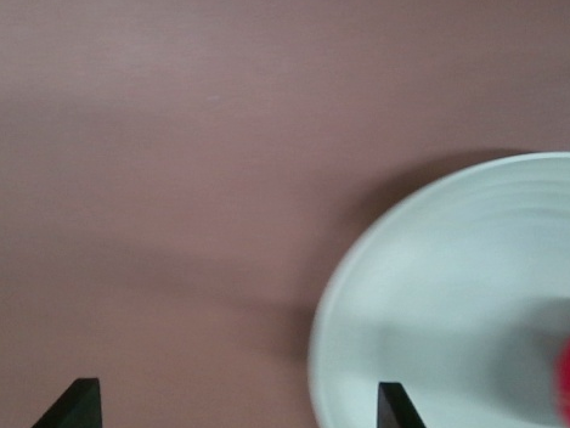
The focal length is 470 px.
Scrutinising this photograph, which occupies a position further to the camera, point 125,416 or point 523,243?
point 125,416

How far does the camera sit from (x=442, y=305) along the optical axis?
257 millimetres

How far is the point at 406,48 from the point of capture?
9.46 inches

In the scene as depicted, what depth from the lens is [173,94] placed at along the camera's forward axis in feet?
0.85

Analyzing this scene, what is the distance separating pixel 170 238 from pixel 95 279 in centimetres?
5.8

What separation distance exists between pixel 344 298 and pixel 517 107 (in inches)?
5.15

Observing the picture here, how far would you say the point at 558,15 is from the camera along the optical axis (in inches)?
9.01

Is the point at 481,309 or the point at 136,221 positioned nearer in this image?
the point at 481,309

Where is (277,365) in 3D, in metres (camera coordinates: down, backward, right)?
(0.091, -0.282, -0.005)

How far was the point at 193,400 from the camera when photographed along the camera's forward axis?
29.5cm

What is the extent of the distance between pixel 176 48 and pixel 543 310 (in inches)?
9.57

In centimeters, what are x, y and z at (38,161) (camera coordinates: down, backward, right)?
(-3.2, -27.9, -14.9)

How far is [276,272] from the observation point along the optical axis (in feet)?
0.89

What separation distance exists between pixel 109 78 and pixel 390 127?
15.8 cm

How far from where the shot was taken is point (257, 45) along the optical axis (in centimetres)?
25.0

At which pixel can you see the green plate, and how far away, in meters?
(455, 281), 0.254 meters

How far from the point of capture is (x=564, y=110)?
0.24m

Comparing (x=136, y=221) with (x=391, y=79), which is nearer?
(x=391, y=79)
